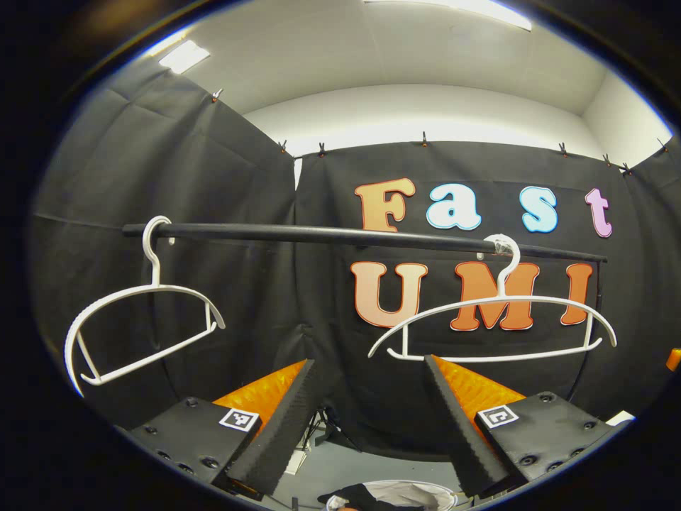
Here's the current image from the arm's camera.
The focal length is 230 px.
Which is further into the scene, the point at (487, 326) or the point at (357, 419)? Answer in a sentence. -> The point at (357, 419) is farther.
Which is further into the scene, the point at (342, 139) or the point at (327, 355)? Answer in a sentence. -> The point at (342, 139) is farther.
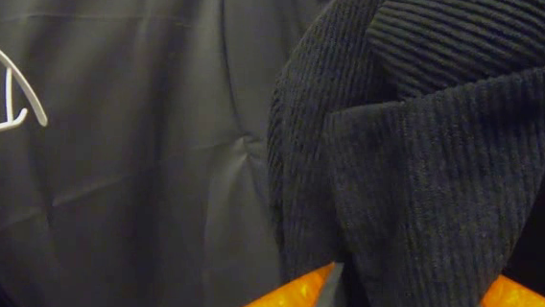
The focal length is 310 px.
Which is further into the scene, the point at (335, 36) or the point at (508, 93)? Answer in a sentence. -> The point at (335, 36) is farther.
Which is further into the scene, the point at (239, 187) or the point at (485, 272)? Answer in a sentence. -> The point at (239, 187) is farther.
